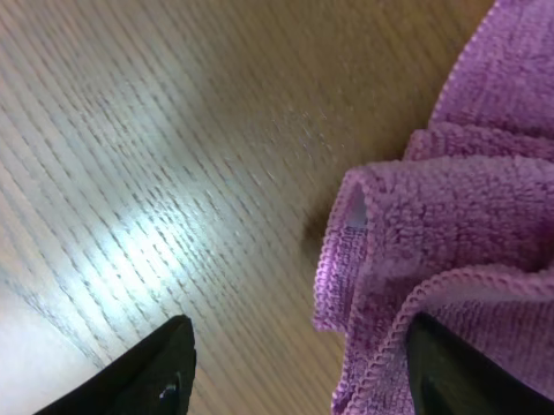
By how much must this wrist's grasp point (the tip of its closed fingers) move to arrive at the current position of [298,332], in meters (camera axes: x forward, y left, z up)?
(0.044, -0.003, -0.012)

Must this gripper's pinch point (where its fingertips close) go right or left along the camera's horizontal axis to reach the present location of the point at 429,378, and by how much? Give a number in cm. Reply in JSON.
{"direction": "right", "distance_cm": 2.7}

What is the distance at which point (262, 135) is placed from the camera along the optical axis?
0.410 ft

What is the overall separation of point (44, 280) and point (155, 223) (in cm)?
5.7

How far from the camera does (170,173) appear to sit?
13.5cm

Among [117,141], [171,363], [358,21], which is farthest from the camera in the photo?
[117,141]

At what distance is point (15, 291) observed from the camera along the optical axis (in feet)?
0.53

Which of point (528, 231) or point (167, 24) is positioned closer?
point (528, 231)

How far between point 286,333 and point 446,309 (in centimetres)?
6.5

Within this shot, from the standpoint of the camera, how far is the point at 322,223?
12.8 cm

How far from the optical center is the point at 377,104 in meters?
0.12

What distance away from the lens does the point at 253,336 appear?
143 millimetres

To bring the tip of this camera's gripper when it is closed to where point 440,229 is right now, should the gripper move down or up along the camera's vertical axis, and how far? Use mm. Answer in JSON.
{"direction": "up", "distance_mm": 29}

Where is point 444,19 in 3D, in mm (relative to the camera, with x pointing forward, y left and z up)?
(107, -49, 55)

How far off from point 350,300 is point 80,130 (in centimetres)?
11.1

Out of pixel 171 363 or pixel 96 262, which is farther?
pixel 96 262

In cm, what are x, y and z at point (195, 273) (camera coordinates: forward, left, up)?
(14.2, 3.0, -2.5)

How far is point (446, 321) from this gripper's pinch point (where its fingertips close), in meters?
0.04

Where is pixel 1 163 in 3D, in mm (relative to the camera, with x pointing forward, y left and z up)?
(147, 105, 17)

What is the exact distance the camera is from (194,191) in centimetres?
13.4

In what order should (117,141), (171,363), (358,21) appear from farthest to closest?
(117,141) → (358,21) → (171,363)

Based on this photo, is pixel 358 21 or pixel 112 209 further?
pixel 112 209

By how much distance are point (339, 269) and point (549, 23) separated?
8.7 cm

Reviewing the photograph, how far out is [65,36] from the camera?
130 mm

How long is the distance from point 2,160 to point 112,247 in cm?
5.3

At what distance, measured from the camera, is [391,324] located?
9.8 centimetres
